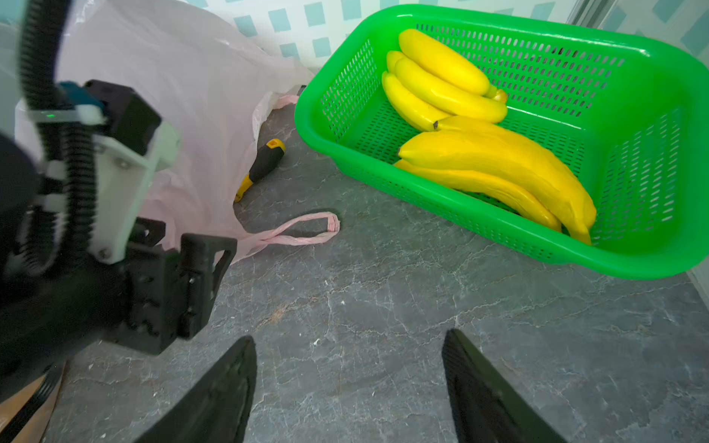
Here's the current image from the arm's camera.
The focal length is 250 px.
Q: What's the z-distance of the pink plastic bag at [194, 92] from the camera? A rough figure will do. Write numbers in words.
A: twenty-four centimetres
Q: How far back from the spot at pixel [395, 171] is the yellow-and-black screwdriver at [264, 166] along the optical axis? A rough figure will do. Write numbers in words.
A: thirteen centimetres
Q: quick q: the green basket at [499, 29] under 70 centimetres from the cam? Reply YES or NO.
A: YES
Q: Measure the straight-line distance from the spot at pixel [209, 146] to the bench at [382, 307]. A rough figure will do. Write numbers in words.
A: twenty-four centimetres
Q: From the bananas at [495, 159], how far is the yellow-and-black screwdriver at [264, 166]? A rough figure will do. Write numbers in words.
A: thirty centimetres
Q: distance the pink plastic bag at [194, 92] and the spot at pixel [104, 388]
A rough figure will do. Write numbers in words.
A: thirty-two centimetres
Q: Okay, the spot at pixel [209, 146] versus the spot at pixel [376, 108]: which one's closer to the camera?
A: the spot at pixel [209, 146]
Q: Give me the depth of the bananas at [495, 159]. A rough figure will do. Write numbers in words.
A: twenty-five centimetres
